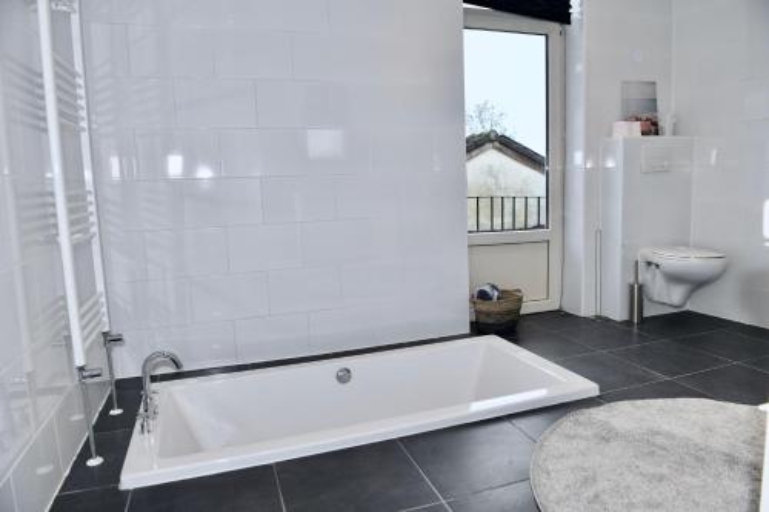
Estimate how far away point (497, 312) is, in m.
3.135
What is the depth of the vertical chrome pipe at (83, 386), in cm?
178.3
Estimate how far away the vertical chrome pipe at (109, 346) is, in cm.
219.9
